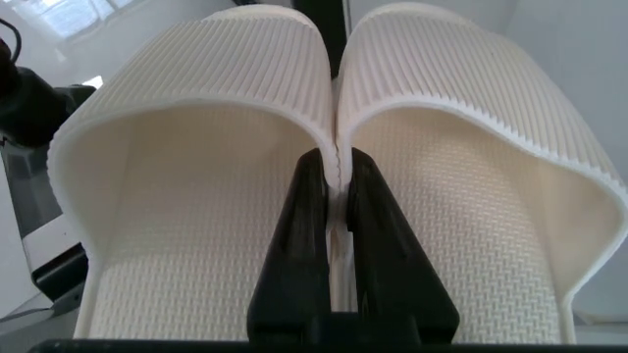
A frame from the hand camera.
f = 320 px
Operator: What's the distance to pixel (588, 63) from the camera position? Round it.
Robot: ~0.40 m
